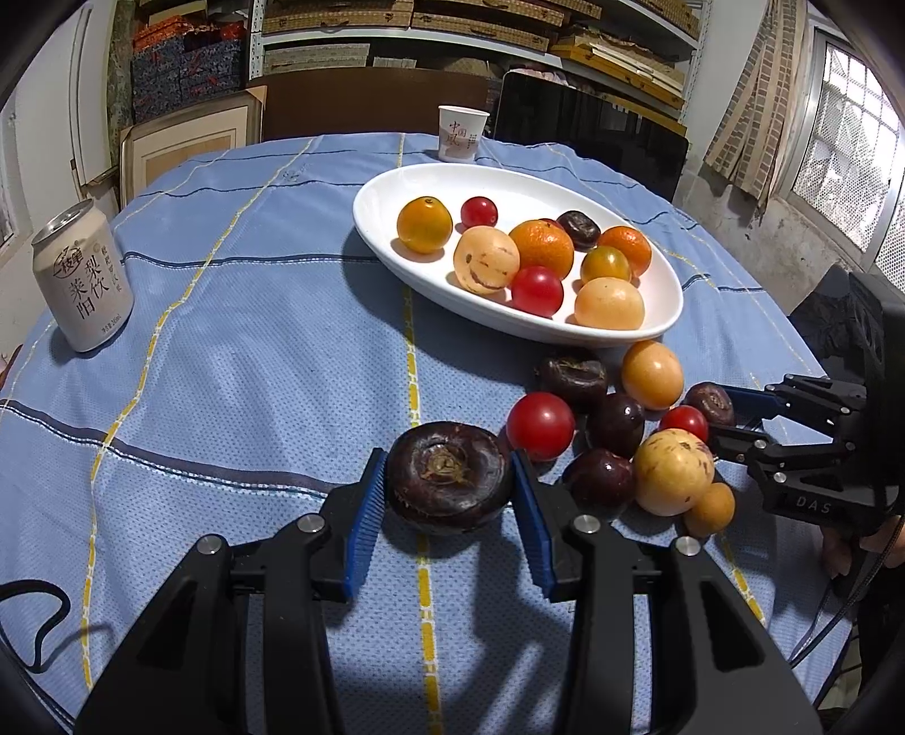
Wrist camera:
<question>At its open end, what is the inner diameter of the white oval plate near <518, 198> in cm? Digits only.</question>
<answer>24.7</answer>
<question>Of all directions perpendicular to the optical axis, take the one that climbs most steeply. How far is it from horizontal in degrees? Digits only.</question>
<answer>42</answer>
